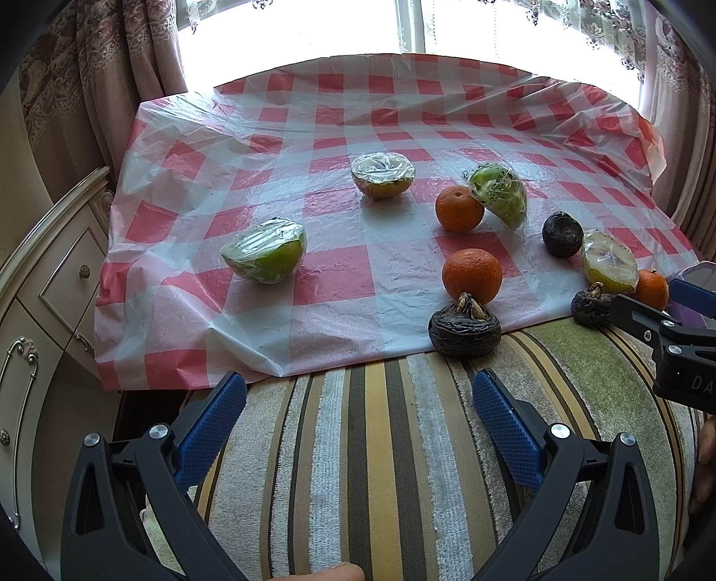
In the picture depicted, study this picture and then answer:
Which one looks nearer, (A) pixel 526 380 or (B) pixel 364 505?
(B) pixel 364 505

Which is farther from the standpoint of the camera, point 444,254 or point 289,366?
point 444,254

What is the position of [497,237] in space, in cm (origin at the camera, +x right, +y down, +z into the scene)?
(11.9, -5.2, 21.5)

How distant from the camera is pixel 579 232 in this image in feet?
0.586

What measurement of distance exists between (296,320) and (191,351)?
7.1 cm

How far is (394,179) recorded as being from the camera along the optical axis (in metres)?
0.236

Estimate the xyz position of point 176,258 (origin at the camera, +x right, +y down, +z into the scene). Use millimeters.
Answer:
(-191, -40, 239)

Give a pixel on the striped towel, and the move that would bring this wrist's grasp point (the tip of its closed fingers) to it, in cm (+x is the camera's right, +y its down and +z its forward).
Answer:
(381, 447), offset (0.9, 2.9, -2.6)

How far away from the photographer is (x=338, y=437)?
0.113 m

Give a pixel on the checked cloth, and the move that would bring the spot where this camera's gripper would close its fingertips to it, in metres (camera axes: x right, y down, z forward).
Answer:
[313,134], offset (-0.085, -0.338, 0.316)

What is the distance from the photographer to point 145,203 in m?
0.252

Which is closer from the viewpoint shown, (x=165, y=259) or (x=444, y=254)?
(x=444, y=254)

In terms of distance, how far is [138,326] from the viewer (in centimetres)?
15.8

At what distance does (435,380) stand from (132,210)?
1.199 ft

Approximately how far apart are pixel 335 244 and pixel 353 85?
0.504m

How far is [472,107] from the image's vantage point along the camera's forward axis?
488mm

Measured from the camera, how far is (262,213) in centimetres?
27.7

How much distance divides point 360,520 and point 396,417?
0.051m

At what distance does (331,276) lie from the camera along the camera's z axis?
7.92 inches
